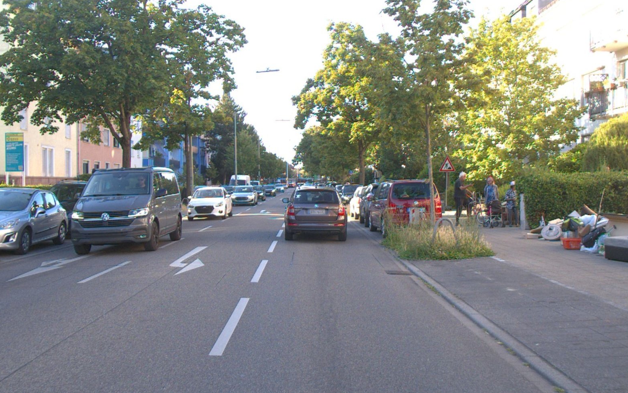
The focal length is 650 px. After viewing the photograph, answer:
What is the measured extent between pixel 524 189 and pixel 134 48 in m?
13.7

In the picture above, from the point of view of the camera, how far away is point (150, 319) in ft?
24.0

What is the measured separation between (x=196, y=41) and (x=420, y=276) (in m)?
15.8

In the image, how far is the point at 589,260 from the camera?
1238 cm

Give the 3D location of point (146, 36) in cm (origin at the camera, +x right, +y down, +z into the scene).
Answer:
(-664, -604, 2568)

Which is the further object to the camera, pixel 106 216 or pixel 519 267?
pixel 106 216

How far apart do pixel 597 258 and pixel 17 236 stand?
1272 cm

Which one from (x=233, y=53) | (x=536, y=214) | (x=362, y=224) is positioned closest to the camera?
(x=536, y=214)

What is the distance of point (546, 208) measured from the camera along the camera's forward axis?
64.3 ft

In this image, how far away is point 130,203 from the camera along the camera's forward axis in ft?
50.6

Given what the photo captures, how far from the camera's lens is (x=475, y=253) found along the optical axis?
1372 centimetres

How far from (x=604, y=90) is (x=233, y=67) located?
1630cm

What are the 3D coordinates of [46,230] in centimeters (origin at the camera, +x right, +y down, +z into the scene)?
(-704, 85, 1717)

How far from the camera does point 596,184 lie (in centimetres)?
1977

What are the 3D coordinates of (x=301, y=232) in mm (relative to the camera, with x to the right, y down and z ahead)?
(-333, 893, 16953)

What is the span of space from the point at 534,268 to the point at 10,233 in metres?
11.5

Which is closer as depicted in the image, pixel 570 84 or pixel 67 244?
pixel 67 244

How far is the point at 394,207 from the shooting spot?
735 inches

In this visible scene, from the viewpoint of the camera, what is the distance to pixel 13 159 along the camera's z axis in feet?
117

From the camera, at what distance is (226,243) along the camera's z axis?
16850 mm

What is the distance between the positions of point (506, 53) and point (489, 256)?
57.6 feet

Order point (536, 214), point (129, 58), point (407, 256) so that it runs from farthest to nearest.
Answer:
point (129, 58) > point (536, 214) > point (407, 256)
